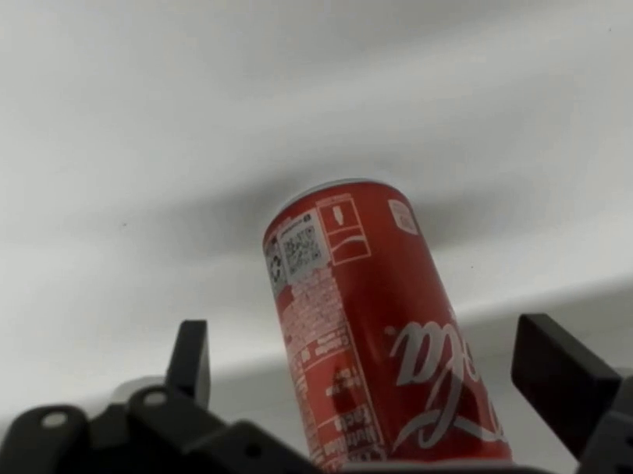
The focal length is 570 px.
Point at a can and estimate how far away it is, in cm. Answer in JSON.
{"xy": [373, 311], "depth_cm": 17.3}
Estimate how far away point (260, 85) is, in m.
0.156
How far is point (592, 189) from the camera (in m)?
0.229
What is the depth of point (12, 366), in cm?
27.4
